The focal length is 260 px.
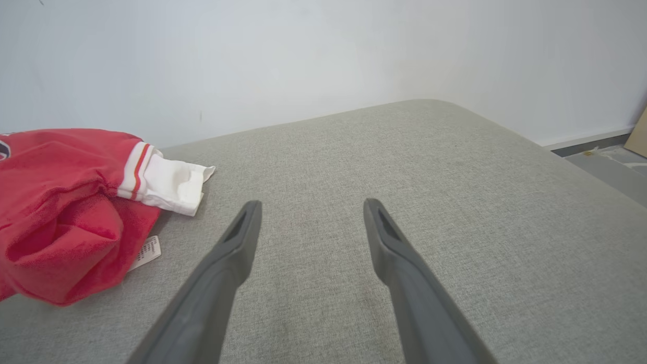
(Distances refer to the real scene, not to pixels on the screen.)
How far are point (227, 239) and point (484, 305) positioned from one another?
0.154 m

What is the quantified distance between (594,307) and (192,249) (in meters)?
0.276

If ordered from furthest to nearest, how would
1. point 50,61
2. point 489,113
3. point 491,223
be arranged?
point 489,113 → point 50,61 → point 491,223

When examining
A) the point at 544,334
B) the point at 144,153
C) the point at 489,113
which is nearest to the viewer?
the point at 544,334

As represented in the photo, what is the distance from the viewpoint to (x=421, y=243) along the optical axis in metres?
0.188

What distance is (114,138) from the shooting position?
0.248 m

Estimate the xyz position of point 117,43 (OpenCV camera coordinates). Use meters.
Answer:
(-0.381, -0.256, 0.469)

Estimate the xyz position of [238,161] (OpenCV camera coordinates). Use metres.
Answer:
(-0.106, -0.026, 0.321)

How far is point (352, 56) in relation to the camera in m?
0.549

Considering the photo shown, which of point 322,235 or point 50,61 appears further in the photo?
point 50,61

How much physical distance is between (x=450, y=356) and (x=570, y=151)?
1.013 m

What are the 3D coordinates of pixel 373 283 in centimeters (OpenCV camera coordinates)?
(3.4, 6.8, 16.5)

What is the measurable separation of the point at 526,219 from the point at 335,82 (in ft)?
1.524

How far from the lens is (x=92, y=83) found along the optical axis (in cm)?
49.0

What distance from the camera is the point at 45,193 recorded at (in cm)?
14.6

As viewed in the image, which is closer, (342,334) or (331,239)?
(342,334)

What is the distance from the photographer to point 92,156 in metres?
0.196

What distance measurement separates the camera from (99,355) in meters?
0.144

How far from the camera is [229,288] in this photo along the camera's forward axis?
7.7 centimetres

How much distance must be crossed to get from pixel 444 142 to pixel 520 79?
50.7 cm

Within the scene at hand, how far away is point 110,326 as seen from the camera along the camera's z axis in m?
0.157

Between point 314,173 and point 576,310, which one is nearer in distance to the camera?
point 576,310

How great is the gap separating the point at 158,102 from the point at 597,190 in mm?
686
